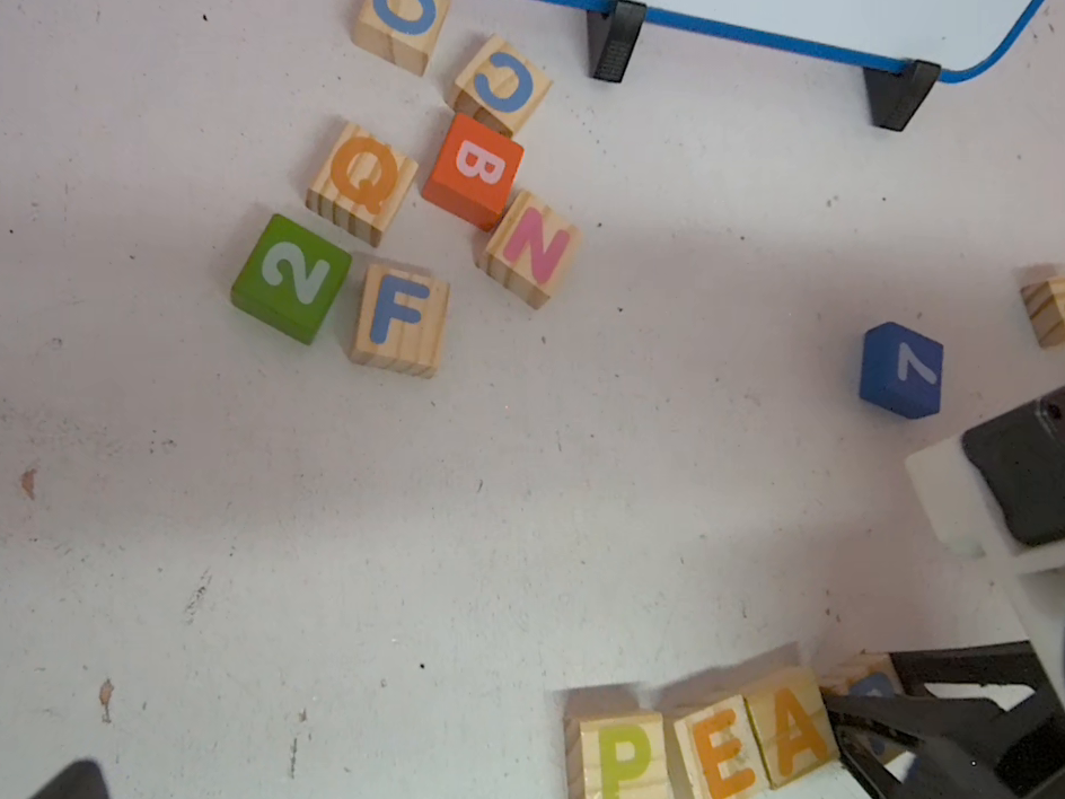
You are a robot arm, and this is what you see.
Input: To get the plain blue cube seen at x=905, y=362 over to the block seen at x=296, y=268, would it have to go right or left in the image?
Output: Left
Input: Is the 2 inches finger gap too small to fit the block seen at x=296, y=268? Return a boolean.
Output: False
